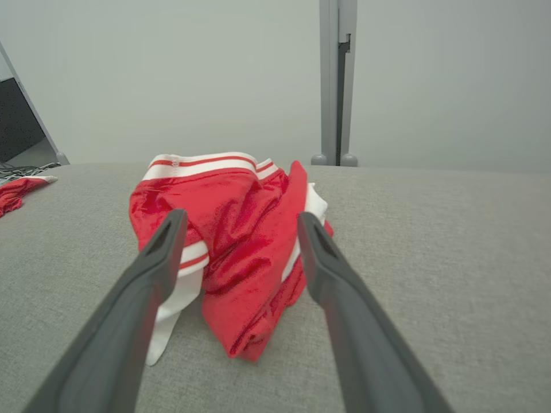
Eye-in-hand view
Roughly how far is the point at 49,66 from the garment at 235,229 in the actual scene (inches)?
38.9
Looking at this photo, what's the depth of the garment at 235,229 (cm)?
19.1
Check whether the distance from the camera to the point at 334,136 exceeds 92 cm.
no
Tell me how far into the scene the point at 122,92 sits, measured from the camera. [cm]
75.7
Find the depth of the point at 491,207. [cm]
31.0
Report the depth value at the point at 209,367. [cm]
19.2
